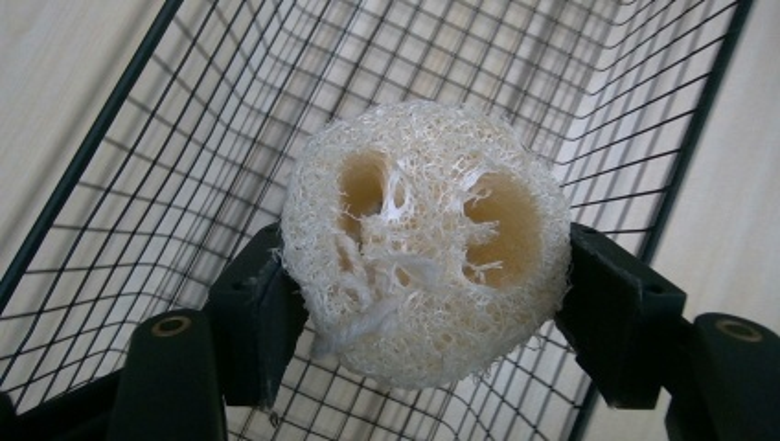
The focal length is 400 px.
Jaw opening for the loofah slice seen at (424, 241)?
a: 104 millimetres b: 58 millimetres c: 187 millimetres
Answer: b
